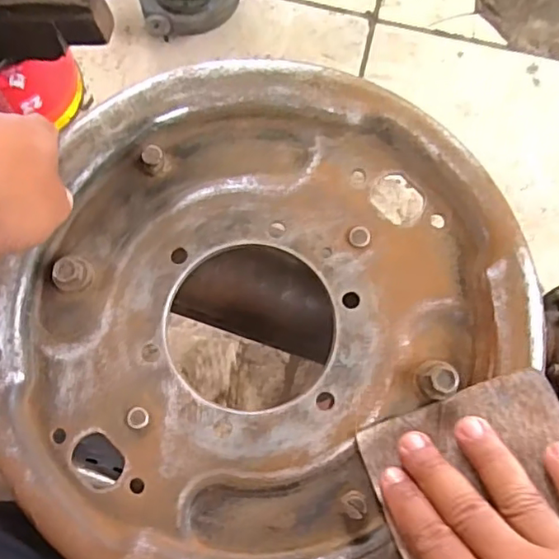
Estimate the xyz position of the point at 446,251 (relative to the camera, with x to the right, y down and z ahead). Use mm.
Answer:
(92, -14, 332)

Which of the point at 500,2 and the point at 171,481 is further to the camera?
the point at 500,2

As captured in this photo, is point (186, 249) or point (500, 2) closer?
point (186, 249)

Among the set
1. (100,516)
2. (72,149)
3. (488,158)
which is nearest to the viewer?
(100,516)

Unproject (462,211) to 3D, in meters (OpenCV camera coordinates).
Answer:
(0.099, -0.036, 0.333)

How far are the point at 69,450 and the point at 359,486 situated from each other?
0.158m

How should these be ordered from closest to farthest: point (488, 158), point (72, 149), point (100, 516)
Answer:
point (100, 516) < point (72, 149) < point (488, 158)

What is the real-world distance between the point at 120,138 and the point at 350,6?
59.0 centimetres

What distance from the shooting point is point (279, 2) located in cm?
80.5

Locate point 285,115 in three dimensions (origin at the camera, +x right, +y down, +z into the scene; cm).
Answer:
(0.3, -9.2, 34.3)

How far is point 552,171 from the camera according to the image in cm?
77.9

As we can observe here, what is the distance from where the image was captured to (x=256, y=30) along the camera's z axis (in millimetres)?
796

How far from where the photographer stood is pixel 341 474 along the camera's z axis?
1.000 feet

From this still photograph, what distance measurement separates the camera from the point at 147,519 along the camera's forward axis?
293 mm

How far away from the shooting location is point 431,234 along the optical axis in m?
0.333

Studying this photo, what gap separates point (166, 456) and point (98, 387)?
0.053 m

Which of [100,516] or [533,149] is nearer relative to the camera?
[100,516]

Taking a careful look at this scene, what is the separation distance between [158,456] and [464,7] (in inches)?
29.54

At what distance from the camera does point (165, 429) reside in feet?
0.999

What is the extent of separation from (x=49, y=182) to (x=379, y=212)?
17.8cm

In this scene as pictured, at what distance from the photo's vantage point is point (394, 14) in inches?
32.26

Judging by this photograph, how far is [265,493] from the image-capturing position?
0.300 m

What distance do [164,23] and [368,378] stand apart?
1.986 ft
